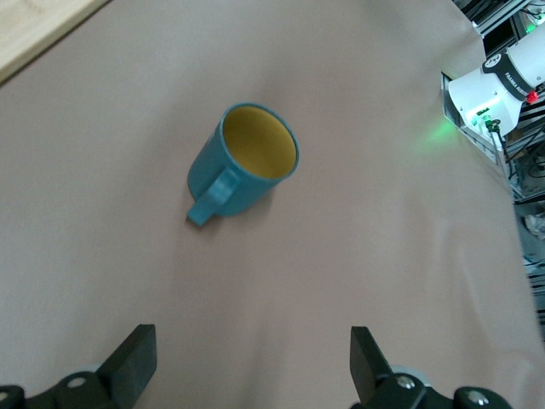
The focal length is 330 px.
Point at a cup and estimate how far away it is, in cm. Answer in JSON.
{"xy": [250, 152], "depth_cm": 34.6}
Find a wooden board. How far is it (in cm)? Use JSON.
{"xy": [32, 25], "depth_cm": 30.7}
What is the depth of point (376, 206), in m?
0.51
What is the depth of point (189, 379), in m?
0.28
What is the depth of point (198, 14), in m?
0.46
